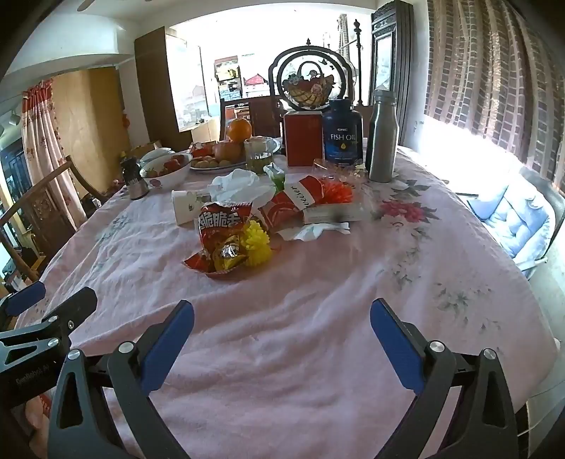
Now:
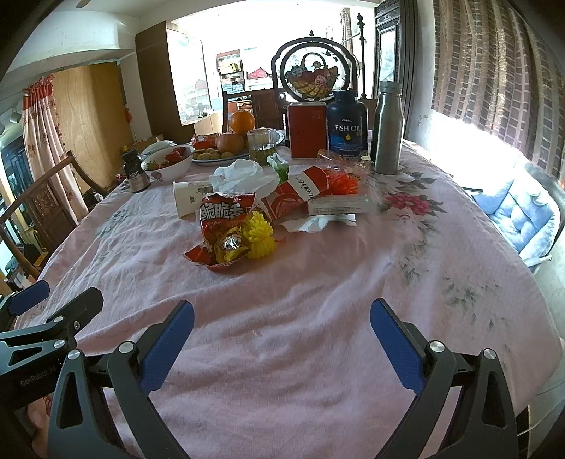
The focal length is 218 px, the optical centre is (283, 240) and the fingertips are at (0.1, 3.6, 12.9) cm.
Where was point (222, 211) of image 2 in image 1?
[220, 219]
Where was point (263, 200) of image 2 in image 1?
[260, 209]
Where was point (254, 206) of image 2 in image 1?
[251, 215]
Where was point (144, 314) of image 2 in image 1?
[145, 319]
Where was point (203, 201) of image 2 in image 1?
[202, 210]
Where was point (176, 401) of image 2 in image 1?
[176, 403]
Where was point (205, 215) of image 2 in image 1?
[204, 224]
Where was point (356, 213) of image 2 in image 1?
[350, 222]
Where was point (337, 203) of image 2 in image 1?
[332, 212]
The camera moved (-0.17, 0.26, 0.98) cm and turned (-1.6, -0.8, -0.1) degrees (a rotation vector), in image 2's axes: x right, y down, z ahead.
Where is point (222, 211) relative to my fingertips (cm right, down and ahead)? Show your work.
Match in image 1: (220, 219)
Lens distortion: small
With the camera's turn undone = (220, 219) rotated by (1.6, 0.8, 0.1) degrees = (223, 213)
Disparity in y = 213 - 211 = 2 px, too small to triangulate
Estimated depth ≈ 26.4 cm
Right of the camera ≈ -7.7 cm
Down from the camera ≈ -3.7 cm
Offset = (right, down, depth) - fingertips = (-7.7, -3.7, 26.4) - (0.1, 3.6, 12.9) = (-7.8, -7.3, 13.5) cm
Between the fingers? no
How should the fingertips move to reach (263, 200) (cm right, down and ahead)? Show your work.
Match in image 1: (260, 209)
Lens distortion: small
With the camera's turn undone = (260, 209) rotated by (1.6, 0.8, 0.1) degrees = (263, 203)
Disparity in y = 203 - 200 = 3 px, too small to triangulate
Estimated depth ≈ 29.6 cm
Right of the camera = (x - centre x) × depth / focal length = (263 - 283) × 29.6 / 218 = -2.7 cm
Down from the camera = (y - centre y) × depth / focal length = (200 - 240) × 29.6 / 218 = -5.4 cm
Offset = (right, down, depth) - fingertips = (-2.7, -5.4, 29.6) - (0.1, 3.6, 12.9) = (-2.8, -9.0, 16.7) cm
Between the fingers? no
